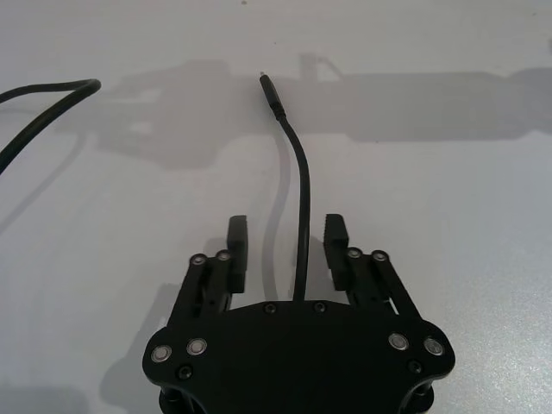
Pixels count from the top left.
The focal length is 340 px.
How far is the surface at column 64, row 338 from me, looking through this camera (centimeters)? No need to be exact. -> About 16 centimeters.
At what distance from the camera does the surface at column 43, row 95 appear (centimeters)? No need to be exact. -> Approximately 25 centimeters.
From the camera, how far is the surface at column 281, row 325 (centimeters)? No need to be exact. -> That's 10 centimeters.
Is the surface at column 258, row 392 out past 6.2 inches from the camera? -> nope
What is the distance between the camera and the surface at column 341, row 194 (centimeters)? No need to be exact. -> That's 19 centimeters.
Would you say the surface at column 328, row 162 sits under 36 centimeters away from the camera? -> yep
